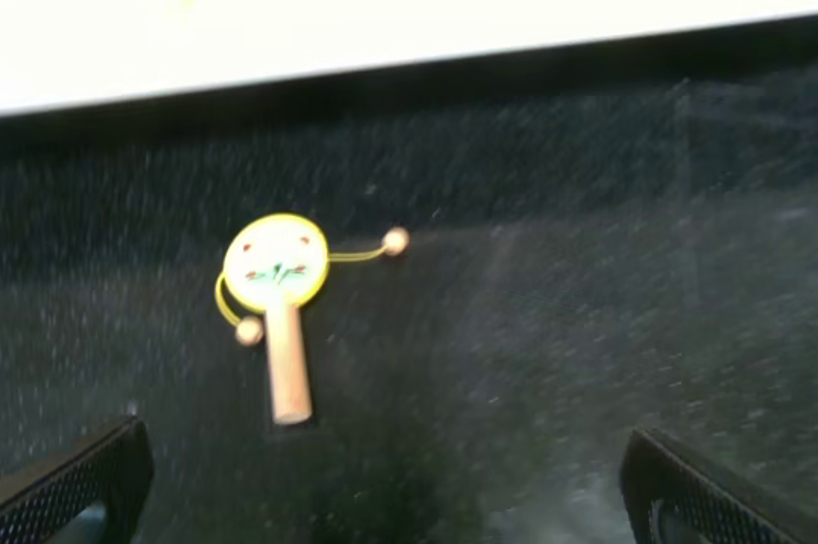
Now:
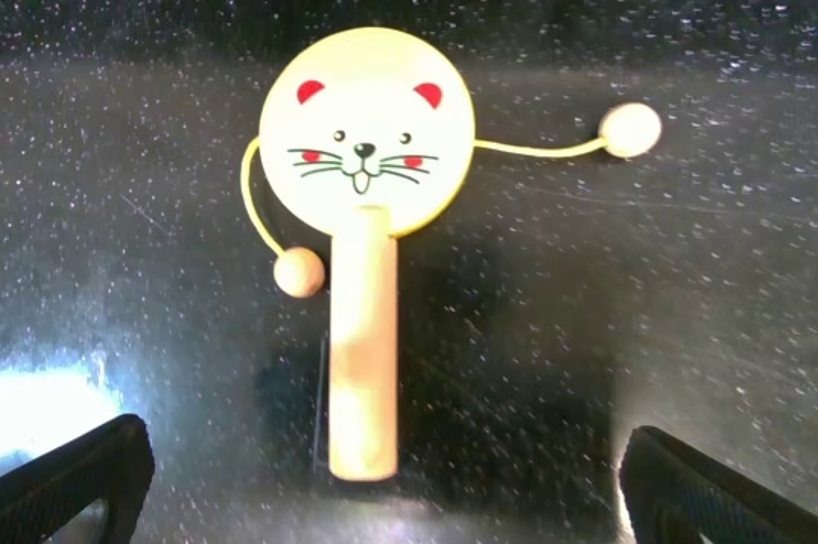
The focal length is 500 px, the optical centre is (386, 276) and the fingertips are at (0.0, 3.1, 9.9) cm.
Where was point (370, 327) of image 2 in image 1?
[288, 342]
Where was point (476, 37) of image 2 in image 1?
[323, 217]
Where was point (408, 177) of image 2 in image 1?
[299, 275]
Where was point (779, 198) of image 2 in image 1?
[467, 263]
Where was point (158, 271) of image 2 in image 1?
[169, 351]
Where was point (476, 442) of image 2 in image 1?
[356, 403]
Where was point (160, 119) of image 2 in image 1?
[169, 277]
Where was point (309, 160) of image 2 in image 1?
[250, 276]
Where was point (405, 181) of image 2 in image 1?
[297, 278]
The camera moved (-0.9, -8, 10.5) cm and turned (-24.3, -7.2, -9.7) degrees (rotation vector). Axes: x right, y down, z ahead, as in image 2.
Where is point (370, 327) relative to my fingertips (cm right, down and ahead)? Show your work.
Same point in image 1: (288, 342)
Lens distortion: small
Without the rotation = (288, 342) rotated by (24.3, 7.2, 9.7) degrees = (359, 114)
Parallax in y = 114 - 327 = -213 px
Pixels from centre = 114 - 276 = -162 px
Depth = (focal length * move down - pixels from centre * move ahead) / parallax = (500 * (-8) - (-162) * 10.5) / (-213) = (-4000 - (-1701)) / (-213) = -2299 / (-213) = 10.8 cm
Right of the camera = (x - centre x) * depth / focal length = (370 - 386) * 10.8 / 500 = -0.3 cm
Down from the camera = (y - centre y) * depth / focal length = (327 - 276) * 10.8 / 500 = 1.1 cm
From the fingertips = (right, down, depth) - fingertips = (-0.3, 1.1, 10.8) - (0.0, 3.1, 9.9) = (-0.3, -2.0, 0.9) cm
If I closed now, would that point be between the fingertips? no
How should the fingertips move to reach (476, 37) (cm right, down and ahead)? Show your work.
Same point in image 1: (323, 217)
Lens distortion: small
Without the rotation = (323, 217) rotated by (24.3, 7.2, 9.7) degrees = (414, -29)
Parallax in y = -29 - 37 = -66 px
Pixels from centre = -29 - 276 = -305 px
Depth = (focal length * move down - pixels from centre * move ahead) / parallax = (500 * (-8) - (-305) * 10.5) / (-66) = (-4000 - (-3202.5)) / (-66) = -797.5 / (-66) = 12.1 cm
Right of the camera = (x - centre x) * depth / focal length = (476 - 386) * 12.1 / 500 = 2.2 cm
Down from the camera = (y - centre y) * depth / focal length = (37 - 276) * 12.1 / 500 = -5.8 cm
From the fingertips = (right, down, depth) - fingertips = (2.2, -5.8, 12.1) - (0.0, 3.1, 9.9) = (2.2, -8.9, 2.2) cm
If I closed now, would that point be between the fingertips? no
